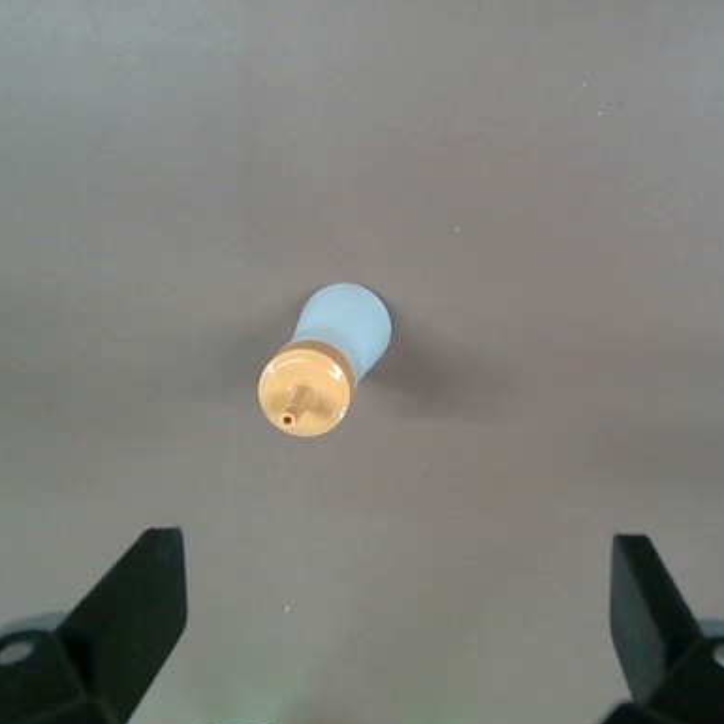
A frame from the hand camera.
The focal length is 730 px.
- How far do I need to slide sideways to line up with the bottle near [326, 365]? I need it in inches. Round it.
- Left: 2 inches
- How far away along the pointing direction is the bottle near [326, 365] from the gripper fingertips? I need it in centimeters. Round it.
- 25 centimeters
